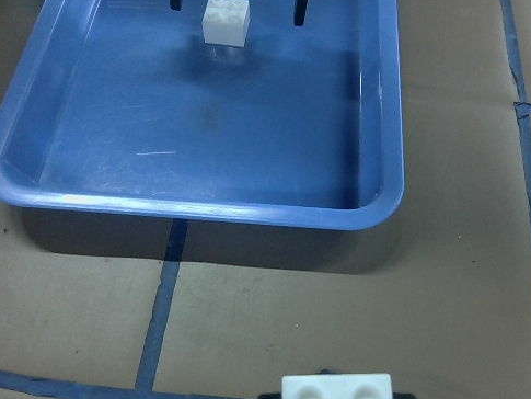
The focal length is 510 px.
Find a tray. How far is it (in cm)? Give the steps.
Pixel: (133, 116)
Endpoints: (2, 104), (400, 104)
Apparent span = 400 - 2 = 398 px
Real span ≈ 26.2 cm
Distance = focal length · real span / apparent span = 510 · 26.2 / 398 = 33.6 cm
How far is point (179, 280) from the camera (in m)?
0.314
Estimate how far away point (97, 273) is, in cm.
31.4
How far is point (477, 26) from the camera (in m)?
0.432
